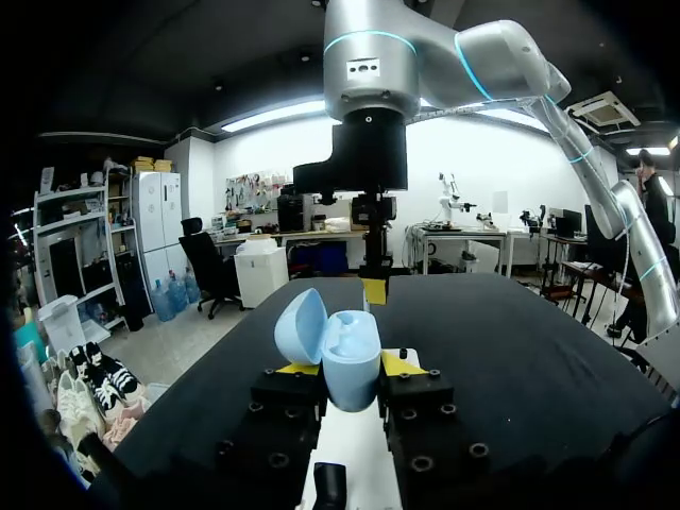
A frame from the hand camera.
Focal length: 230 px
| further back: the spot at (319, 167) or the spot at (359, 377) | The spot at (319, 167). |
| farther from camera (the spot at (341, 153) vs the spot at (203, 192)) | The spot at (203, 192). |
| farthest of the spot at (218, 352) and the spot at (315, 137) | The spot at (315, 137). |
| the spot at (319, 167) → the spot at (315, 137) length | 129.6 inches. |
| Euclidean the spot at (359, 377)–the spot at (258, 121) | 140.0 inches. |
